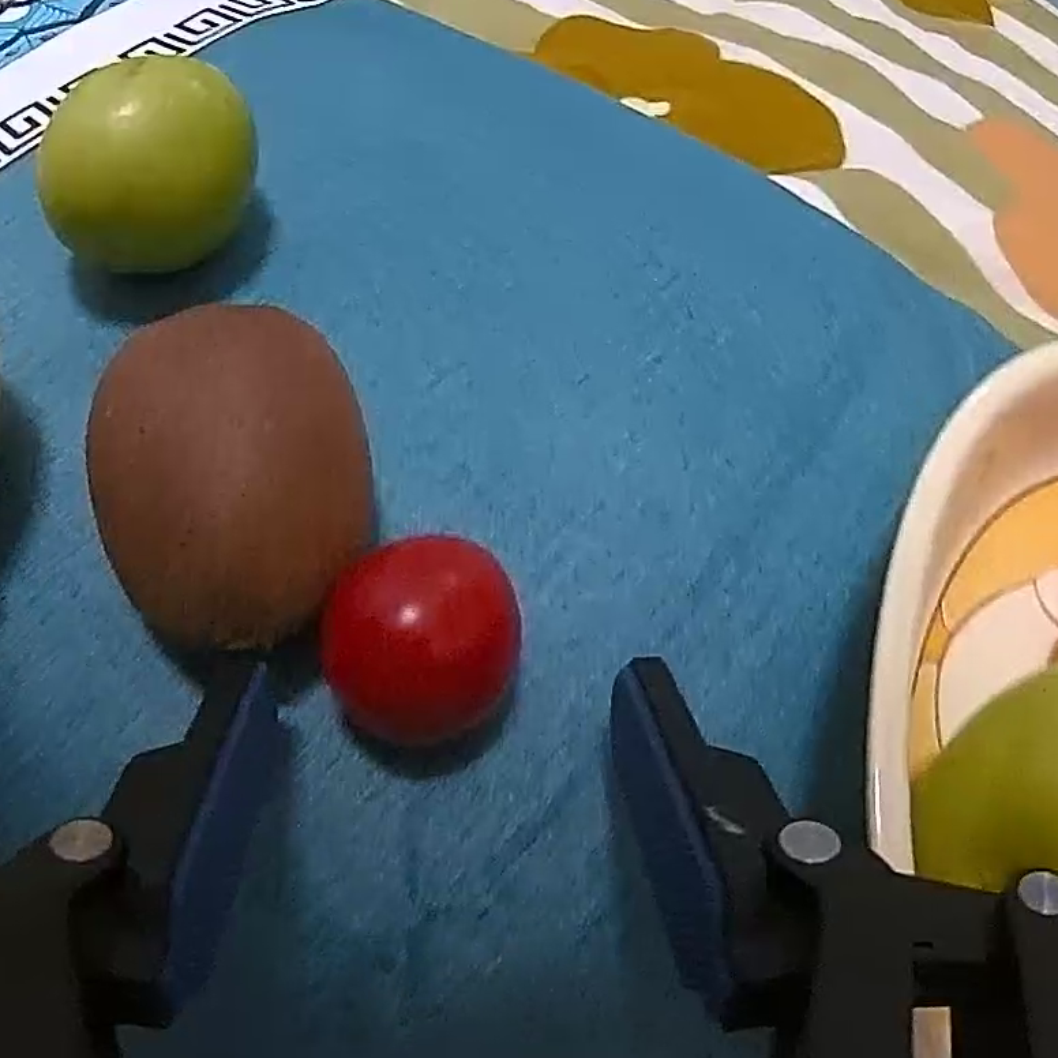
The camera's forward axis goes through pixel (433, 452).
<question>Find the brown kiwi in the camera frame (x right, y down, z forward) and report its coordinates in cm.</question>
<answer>(-3.2, -0.5, 12.4)</answer>
